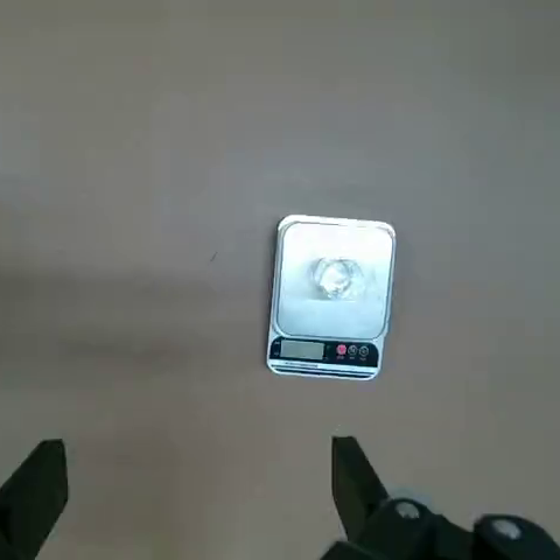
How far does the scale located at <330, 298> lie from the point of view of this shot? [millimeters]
554
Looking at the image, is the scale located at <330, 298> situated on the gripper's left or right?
right
